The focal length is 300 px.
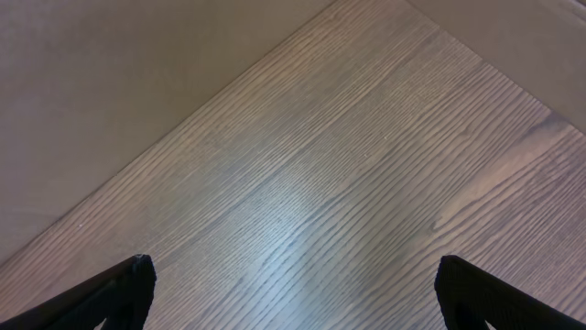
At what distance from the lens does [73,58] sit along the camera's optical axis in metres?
0.297

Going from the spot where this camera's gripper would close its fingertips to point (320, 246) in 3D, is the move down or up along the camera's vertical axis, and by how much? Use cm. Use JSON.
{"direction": "down", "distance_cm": 8.0}

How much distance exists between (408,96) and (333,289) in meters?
0.310

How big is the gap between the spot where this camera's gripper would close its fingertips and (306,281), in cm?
33.5

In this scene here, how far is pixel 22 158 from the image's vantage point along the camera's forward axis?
340 mm

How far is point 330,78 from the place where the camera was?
19.18 inches

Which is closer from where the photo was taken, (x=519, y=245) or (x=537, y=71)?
(x=519, y=245)

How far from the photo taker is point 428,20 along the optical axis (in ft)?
1.642

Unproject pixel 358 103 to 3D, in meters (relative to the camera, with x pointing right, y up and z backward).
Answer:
(0.108, 0.096, -0.471)

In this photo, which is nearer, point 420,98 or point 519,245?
point 519,245

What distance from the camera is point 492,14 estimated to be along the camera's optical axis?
420 mm

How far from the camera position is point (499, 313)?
6.7 cm

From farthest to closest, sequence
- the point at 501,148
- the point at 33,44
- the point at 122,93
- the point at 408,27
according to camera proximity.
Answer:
the point at 408,27
the point at 501,148
the point at 122,93
the point at 33,44

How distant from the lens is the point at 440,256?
39.8 centimetres

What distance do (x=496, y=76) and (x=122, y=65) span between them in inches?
20.93

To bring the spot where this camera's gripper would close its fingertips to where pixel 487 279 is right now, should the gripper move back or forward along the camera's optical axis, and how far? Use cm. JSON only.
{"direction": "back", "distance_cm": 2.1}

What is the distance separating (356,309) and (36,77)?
445 millimetres

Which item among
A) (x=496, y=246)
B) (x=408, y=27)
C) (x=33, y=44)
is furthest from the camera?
(x=408, y=27)

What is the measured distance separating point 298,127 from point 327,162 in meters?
0.073

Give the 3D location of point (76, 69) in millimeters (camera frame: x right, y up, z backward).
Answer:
(-223, 99, -307)

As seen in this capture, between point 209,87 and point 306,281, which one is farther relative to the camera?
point 209,87

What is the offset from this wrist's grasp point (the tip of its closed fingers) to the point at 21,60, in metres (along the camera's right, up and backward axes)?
(-0.244, 0.128, -0.173)

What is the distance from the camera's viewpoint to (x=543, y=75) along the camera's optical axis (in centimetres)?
42.0

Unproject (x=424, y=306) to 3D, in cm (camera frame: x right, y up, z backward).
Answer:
(17.4, -18.5, -38.2)

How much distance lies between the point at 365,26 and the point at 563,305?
0.485 metres

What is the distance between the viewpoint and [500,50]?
17.49 inches

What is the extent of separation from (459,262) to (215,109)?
1.498 feet
